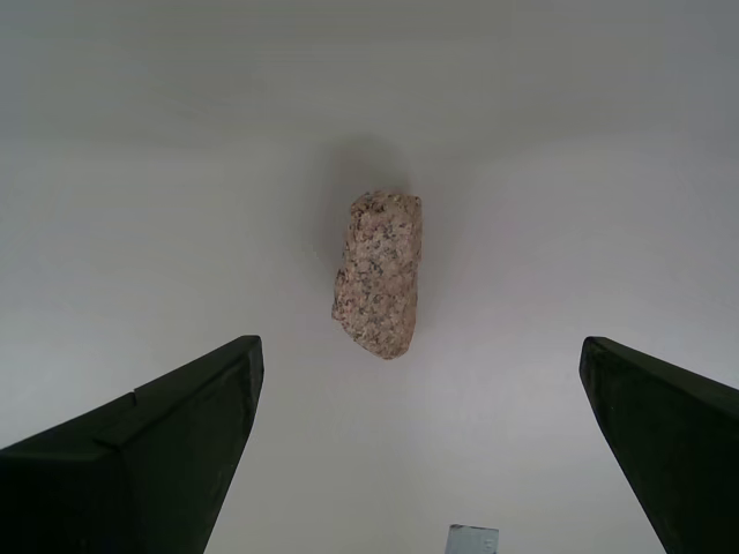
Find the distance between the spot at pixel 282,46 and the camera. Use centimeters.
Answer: Roughly 17.4 cm.
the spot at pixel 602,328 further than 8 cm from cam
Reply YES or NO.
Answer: YES.
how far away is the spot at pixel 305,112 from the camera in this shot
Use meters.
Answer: Roughly 0.177 m.
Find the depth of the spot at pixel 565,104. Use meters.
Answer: Looks like 0.174 m.
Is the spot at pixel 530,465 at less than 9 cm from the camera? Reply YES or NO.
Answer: NO.
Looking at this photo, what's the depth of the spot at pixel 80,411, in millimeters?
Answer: Roughly 220 mm.
